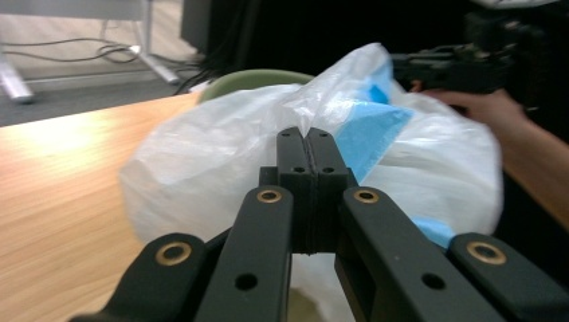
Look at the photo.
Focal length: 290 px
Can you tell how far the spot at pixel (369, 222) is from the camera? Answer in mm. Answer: ~68 mm
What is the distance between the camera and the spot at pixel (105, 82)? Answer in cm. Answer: ~164.0 cm
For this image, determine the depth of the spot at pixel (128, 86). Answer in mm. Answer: ~1683 mm
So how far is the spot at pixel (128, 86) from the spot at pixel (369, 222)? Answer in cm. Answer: ~191.5 cm
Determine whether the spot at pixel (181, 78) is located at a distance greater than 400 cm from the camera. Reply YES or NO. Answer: NO
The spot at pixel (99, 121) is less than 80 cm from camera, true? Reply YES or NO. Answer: YES
